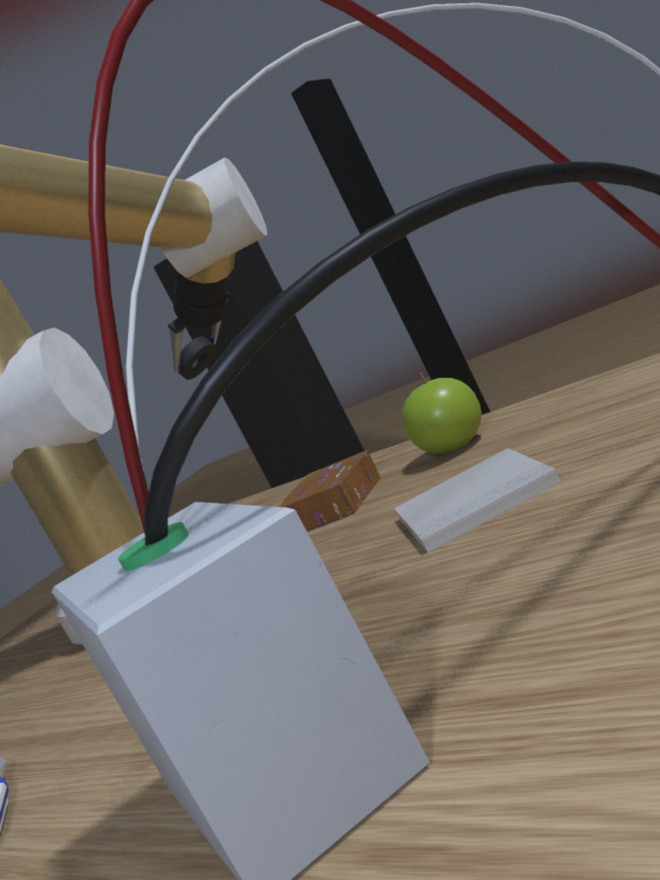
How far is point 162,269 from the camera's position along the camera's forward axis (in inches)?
132.93

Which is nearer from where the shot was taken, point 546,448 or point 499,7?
point 499,7

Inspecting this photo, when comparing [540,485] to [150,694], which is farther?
[540,485]

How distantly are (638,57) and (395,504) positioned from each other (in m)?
0.34

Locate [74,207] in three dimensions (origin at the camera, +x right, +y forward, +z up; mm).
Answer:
(-239, 795, 217)

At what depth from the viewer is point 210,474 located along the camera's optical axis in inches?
245.45

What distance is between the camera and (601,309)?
4.83m

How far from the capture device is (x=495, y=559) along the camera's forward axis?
1.531 ft

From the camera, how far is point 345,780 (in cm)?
29.9

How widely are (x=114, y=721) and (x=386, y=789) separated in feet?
0.86

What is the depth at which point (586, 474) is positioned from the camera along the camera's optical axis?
1.706 feet

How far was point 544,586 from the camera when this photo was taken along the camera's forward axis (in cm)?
40.7

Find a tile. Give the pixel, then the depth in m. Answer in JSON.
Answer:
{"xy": [474, 497], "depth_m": 0.552}

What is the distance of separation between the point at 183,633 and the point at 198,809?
0.06m

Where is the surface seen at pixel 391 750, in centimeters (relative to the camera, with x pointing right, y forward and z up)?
(2.2, 30.7, -11.2)

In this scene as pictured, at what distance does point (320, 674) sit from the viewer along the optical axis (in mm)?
298

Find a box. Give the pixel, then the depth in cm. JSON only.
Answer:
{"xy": [333, 491], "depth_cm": 69.3}

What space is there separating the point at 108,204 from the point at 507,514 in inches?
20.57

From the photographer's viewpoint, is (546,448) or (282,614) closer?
(282,614)
